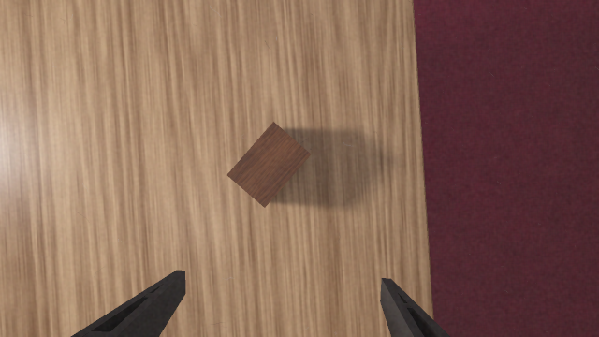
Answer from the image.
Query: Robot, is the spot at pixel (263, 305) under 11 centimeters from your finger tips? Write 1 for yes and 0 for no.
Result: 0
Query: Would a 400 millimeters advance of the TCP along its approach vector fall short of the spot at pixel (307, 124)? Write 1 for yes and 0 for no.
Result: 0
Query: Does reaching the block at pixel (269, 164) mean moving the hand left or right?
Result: left
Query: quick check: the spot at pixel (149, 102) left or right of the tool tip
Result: left
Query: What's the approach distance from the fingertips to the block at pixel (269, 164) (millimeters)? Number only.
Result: 186
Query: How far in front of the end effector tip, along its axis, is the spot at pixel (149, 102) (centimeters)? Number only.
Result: 23.9
